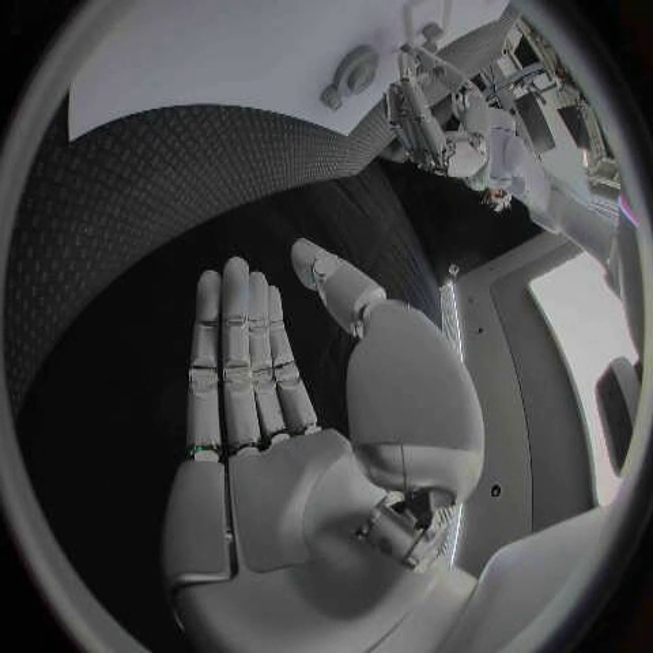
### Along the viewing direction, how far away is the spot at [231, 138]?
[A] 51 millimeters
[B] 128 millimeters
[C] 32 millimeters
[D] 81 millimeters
B

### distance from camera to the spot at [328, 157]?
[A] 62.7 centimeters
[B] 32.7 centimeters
B

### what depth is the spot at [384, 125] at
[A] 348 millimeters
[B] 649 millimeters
A

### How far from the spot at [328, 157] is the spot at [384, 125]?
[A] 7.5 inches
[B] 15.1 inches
A

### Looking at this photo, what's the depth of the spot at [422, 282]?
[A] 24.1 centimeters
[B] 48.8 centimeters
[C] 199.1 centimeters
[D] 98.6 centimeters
C

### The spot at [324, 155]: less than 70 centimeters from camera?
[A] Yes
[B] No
A

